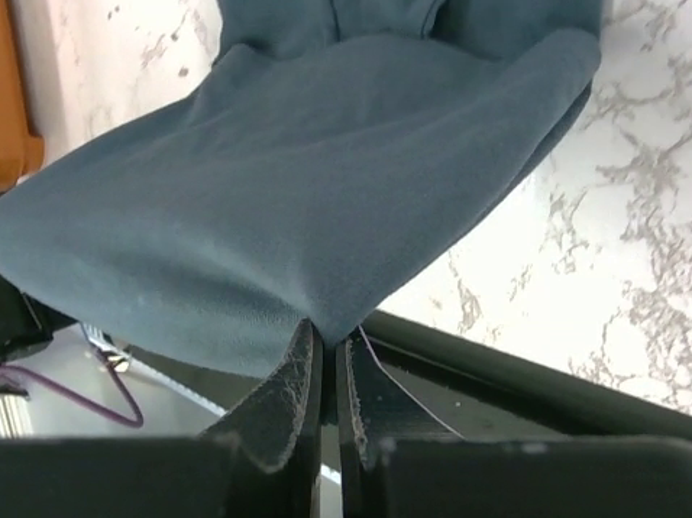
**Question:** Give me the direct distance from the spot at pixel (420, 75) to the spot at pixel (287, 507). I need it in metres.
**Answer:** I'd say 0.232 metres.

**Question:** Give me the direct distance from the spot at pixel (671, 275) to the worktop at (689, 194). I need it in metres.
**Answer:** I'd say 0.039 metres.

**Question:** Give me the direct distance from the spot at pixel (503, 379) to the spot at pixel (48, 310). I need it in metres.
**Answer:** I'd say 0.410 metres.

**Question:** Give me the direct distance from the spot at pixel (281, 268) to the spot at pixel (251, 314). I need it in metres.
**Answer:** I'd say 0.018 metres.

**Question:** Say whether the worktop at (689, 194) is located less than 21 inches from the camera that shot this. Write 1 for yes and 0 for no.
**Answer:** 1

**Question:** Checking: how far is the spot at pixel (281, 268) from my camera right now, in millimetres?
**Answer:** It's 153 millimetres away.

